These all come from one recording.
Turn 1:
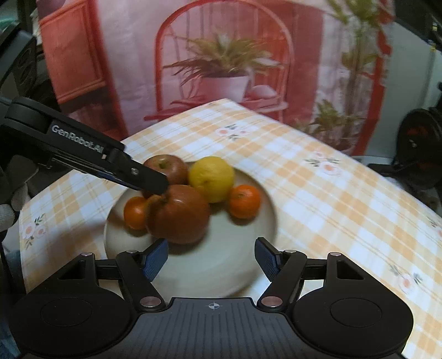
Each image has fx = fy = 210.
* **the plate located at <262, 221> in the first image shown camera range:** 23.1 cm
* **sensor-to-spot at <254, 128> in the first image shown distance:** 41.2 cm
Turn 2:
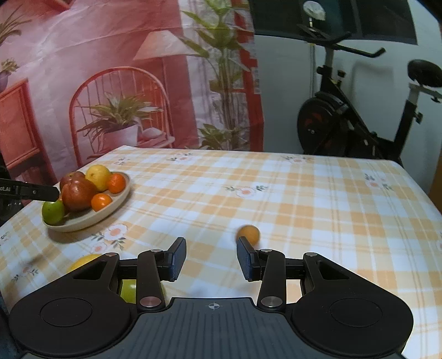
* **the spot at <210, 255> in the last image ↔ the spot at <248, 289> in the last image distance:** 6.3 cm
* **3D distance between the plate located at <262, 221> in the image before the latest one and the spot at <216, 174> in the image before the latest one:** 7.5 cm
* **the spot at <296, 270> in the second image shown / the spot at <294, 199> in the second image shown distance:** 22.5 cm
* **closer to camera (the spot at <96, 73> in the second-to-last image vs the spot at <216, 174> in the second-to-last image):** the spot at <216, 174> in the second-to-last image
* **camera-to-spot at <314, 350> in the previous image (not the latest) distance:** 3.5 cm
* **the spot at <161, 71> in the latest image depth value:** 71.3 cm
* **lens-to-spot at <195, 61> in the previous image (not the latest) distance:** 49.3 cm
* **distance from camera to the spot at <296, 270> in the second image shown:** 8.4 cm
